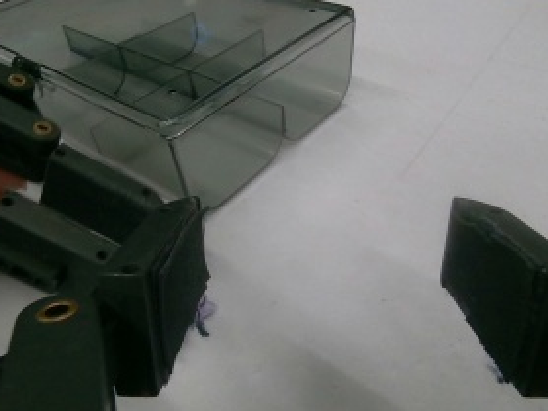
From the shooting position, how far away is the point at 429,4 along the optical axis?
0.334 meters

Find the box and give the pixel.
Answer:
(173, 61)

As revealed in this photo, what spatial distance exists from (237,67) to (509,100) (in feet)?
0.506

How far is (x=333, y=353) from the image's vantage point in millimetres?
134

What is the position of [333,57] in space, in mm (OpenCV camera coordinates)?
(29, -72, 209)

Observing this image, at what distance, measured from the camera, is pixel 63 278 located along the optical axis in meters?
0.113

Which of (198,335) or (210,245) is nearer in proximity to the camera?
(198,335)

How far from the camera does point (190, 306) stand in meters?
0.085

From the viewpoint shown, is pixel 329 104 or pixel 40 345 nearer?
pixel 40 345

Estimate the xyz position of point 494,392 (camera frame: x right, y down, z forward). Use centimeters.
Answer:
(6.5, 5.5, 12.1)

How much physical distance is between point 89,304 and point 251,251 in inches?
4.01

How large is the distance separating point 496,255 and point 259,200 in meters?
0.121

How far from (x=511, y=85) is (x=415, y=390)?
0.198 meters

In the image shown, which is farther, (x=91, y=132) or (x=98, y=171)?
(x=91, y=132)

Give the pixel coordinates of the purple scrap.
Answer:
[202,314]

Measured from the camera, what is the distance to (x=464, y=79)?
25.1 cm

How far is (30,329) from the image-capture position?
2.43 inches

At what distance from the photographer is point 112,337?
6.7 centimetres

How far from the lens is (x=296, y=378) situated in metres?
0.129
